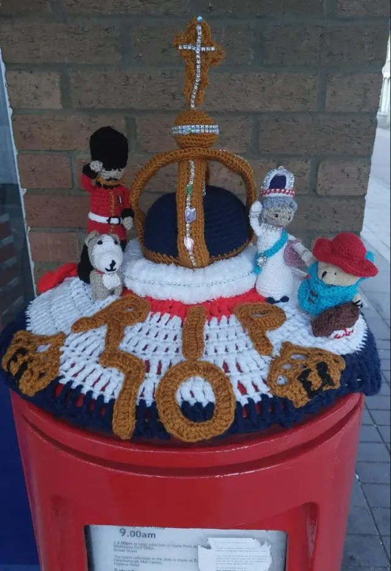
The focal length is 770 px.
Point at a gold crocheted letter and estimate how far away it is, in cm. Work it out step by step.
Pixel: (127, 389)
Opposite edges: (124, 351), (126, 438)
Size in the image = √((126 − 124)² + (438 − 351)²) = 87 px
Physical size ≈ 10.7 cm
Distance from the camera = focal length × physical size ÷ size in the image = 770 × 10.7 ÷ 87 = 94.7 cm
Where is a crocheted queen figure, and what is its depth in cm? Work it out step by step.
Pixel: (275, 236)
Opposite edges: (274, 302), (277, 169)
Size in the image = √((277 − 274)² + (302 − 169)²) = 133 px
Physical size ≈ 18.7 cm
Distance from the camera = focal length × physical size ÷ size in the image = 770 × 18.7 ÷ 133 = 108.3 cm
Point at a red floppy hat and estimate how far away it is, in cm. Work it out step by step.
Pixel: (345, 254)
Opposite edges: (316, 241), (377, 270)
Size in the image = √((377 − 316)² + (270 − 241)²) = 68 px
Physical size ≈ 8.7 cm
Distance from the camera = focal length × physical size ÷ size in the image = 770 × 8.7 ÷ 68 = 98.5 cm
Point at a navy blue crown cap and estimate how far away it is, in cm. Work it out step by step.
Pixel: (215, 223)
Opposite edges: (145, 228), (247, 219)
Size in the image = √((247 − 145)² + (228 − 219)²) = 102 px
Physical size ≈ 14.5 cm
Distance from the camera = focal length × physical size ÷ size in the image = 770 × 14.5 ÷ 102 = 109.5 cm
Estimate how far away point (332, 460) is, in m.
1.008
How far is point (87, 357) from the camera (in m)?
0.993
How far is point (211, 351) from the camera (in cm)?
98.8
